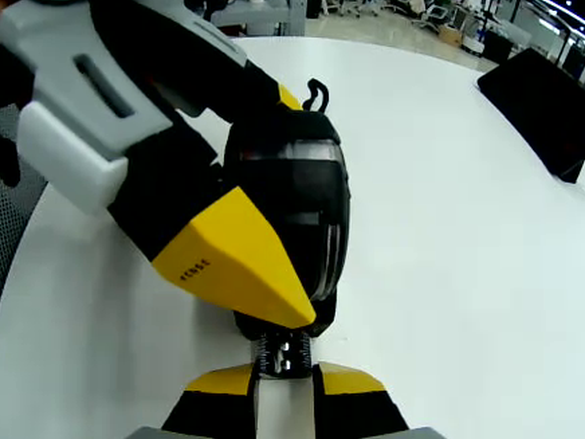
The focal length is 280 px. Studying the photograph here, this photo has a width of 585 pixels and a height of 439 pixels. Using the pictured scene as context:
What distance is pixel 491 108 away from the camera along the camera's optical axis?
0.330m

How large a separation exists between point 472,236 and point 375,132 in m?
0.124

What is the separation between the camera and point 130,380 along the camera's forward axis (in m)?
0.109

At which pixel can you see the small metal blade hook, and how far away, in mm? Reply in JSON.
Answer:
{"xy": [286, 359], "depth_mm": 112}

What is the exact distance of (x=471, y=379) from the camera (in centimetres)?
11.7

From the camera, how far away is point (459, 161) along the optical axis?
23.0 centimetres

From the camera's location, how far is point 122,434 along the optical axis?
9.0 cm

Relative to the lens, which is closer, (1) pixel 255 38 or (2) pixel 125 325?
(2) pixel 125 325

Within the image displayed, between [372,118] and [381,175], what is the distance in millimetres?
81

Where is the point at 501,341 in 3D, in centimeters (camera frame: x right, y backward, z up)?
(13.1, -13.0, -7.3)

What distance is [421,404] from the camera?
0.363 ft

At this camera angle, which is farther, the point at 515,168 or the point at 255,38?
the point at 255,38

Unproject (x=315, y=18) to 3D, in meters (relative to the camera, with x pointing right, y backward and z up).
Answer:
(0.374, -3.334, 2.875)

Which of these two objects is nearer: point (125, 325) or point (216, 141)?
point (125, 325)

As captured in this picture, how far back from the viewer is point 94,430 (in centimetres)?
8.7

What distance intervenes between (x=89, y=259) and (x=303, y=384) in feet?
0.488

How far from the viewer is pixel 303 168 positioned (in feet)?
0.275

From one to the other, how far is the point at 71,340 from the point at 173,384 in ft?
0.229
